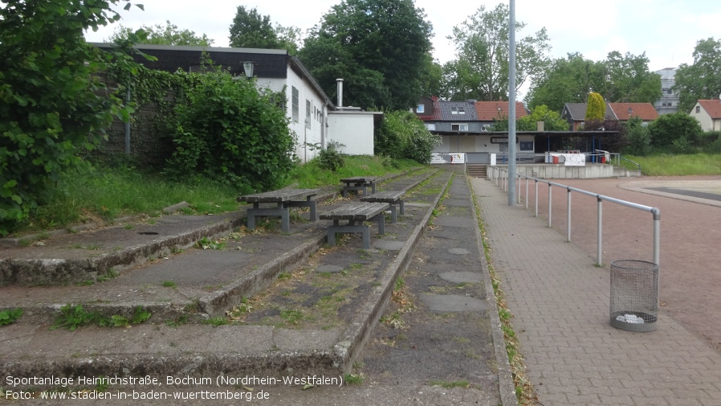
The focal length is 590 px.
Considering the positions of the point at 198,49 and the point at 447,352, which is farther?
the point at 198,49

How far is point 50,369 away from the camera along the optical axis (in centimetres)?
358

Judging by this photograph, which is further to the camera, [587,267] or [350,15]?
[350,15]

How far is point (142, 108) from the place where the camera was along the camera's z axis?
429 inches

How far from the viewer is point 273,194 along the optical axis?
8578 millimetres

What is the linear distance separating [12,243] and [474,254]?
573 cm

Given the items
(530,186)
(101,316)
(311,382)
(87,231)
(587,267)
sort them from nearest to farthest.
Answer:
(311,382) < (101,316) < (87,231) < (587,267) < (530,186)

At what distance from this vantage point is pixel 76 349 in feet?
12.5

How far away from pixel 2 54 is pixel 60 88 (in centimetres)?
67

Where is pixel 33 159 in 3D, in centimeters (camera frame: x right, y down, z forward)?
(-313, -42, 563)

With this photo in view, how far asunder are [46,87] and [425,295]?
425cm

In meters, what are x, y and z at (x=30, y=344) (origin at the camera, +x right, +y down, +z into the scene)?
(-2.18, 0.93, 3.88)

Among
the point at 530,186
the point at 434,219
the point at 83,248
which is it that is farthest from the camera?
the point at 530,186

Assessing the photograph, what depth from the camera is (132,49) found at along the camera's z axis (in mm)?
6809

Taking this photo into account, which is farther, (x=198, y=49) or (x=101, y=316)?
(x=198, y=49)

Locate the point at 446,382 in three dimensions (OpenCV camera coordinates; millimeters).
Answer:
(545, 1130, 3711)

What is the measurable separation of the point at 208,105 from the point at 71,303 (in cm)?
694

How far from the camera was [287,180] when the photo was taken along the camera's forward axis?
13469 millimetres

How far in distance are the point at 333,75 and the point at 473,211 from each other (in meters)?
32.0

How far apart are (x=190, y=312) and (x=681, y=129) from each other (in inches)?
2402

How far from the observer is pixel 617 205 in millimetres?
9273

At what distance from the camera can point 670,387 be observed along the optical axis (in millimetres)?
3928

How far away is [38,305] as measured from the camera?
4.31 metres
